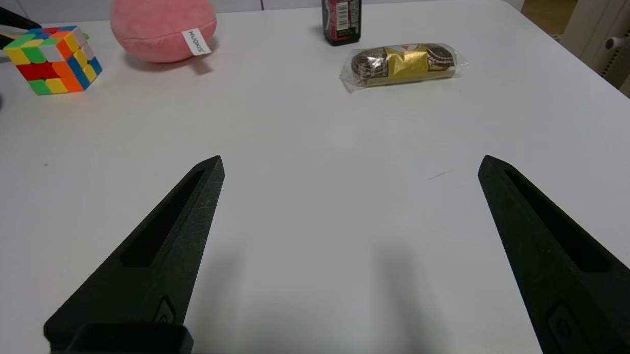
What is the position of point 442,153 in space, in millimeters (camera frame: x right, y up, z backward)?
(117, 21, -305)

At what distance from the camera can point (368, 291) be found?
0.21 metres

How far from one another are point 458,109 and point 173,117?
31.2 centimetres

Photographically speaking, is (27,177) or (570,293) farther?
(27,177)

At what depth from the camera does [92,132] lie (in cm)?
36.2

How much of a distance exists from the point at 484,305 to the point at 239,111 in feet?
0.99

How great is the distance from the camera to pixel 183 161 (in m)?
0.32

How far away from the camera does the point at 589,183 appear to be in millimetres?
267

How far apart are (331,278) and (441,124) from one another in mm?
206

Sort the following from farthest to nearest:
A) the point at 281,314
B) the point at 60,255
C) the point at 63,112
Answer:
1. the point at 63,112
2. the point at 60,255
3. the point at 281,314

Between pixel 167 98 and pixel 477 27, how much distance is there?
468 mm

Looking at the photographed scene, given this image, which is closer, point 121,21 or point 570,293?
point 570,293

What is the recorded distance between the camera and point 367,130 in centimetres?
33.8

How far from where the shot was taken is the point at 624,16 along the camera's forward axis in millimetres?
1148

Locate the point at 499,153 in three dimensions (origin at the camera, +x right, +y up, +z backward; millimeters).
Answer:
(168, 21, -300)

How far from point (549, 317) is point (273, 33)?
0.55 metres

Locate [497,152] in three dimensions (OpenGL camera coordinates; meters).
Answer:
(0.167, 0.023, -0.303)

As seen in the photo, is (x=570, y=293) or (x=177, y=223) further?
(x=177, y=223)

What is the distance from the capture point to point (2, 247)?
10.08 inches

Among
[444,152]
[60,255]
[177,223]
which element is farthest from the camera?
[444,152]

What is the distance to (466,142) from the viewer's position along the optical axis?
12.37 inches

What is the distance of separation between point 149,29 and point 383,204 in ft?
1.19

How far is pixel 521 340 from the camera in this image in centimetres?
18.4
